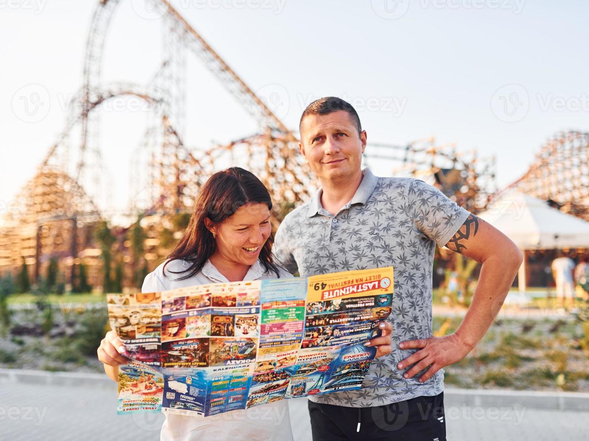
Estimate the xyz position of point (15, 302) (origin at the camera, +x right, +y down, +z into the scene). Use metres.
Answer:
(-6.66, 1.95, 11.50)

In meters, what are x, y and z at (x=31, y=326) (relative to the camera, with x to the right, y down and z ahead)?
(-4.90, 1.99, 8.97)

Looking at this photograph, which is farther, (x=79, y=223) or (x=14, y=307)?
(x=79, y=223)

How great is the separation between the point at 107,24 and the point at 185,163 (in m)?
5.74

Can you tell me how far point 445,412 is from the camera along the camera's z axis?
16.3ft

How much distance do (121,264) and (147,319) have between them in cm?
1101

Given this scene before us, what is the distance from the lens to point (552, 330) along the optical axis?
7592 mm

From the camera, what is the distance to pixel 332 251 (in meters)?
1.98

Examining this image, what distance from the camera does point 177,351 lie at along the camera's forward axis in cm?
143

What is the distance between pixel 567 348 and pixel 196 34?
40.7 ft

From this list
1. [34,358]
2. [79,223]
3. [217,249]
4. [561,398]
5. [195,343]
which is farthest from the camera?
[79,223]

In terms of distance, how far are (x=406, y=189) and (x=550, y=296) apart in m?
12.8

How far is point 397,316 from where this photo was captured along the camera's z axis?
1.90 m

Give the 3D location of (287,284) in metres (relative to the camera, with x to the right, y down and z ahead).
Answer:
(-0.02, 0.20, 1.47)

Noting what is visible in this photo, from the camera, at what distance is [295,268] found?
2393 millimetres

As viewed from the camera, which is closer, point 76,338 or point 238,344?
point 238,344

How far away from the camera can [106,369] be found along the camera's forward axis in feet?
5.32

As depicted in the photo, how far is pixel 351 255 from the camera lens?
194cm

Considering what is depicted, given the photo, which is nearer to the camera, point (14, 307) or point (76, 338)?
point (76, 338)

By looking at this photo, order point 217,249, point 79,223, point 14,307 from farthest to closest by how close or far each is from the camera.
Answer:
point 79,223 → point 14,307 → point 217,249

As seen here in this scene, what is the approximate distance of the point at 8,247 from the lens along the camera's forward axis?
787 inches

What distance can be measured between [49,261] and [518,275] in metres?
15.8

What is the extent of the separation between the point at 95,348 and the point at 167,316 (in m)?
6.80
